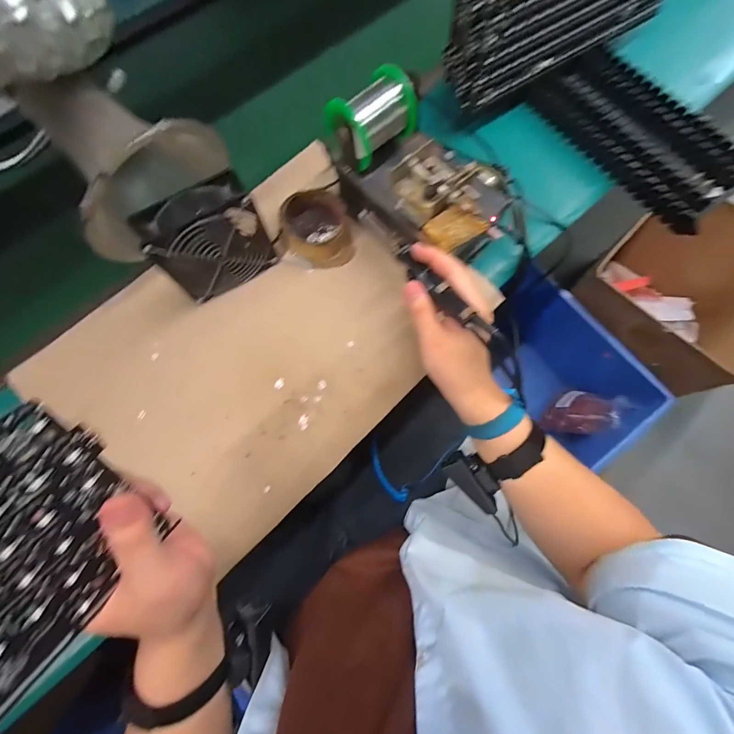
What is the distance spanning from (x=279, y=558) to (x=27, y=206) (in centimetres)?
73.2

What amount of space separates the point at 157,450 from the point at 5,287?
1.978 ft

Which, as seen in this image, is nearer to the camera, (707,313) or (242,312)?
(242,312)

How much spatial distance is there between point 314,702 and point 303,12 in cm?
100.2

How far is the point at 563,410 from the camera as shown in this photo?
1020 millimetres

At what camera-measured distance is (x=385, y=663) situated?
0.273 meters

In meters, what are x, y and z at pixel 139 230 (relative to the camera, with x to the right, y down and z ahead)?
(-0.226, -0.135, 0.344)

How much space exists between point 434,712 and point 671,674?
0.437ft

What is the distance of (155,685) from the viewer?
25.2cm

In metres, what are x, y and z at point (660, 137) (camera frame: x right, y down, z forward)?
(0.408, -0.318, 0.481)

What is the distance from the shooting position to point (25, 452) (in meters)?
0.181

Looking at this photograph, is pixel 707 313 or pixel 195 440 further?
pixel 707 313

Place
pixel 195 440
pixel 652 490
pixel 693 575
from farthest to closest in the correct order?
pixel 652 490 > pixel 195 440 > pixel 693 575

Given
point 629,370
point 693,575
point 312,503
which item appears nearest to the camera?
point 693,575

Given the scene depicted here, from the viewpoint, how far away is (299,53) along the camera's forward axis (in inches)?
27.00

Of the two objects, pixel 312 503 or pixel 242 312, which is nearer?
pixel 242 312

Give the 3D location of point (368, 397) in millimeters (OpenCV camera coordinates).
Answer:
(2, 36, 413)

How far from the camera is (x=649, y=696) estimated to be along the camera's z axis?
0.554 ft

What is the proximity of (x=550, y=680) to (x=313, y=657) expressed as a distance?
189 mm

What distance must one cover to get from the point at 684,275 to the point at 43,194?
5.379ft

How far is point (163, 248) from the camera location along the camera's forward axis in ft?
1.124

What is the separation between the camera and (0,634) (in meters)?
0.177

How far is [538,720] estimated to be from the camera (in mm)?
176
